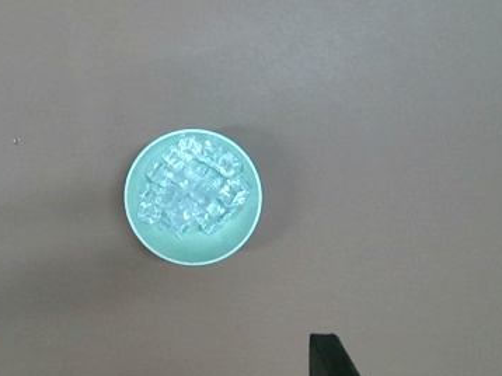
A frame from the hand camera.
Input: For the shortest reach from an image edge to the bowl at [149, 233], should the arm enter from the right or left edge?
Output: Left.
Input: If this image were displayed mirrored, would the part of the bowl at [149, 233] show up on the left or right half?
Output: Right.
